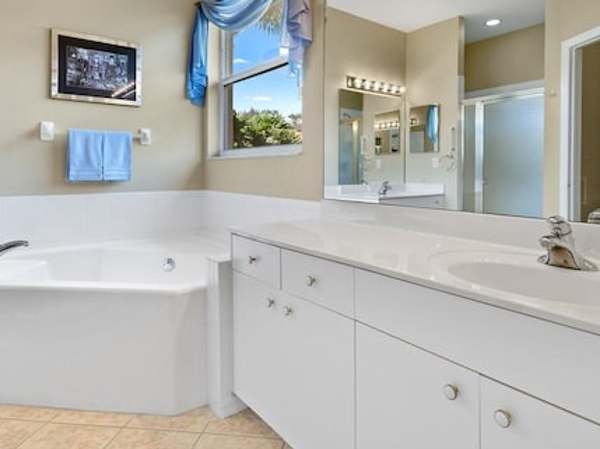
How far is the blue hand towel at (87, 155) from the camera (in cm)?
254.9
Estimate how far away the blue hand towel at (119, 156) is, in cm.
266.1
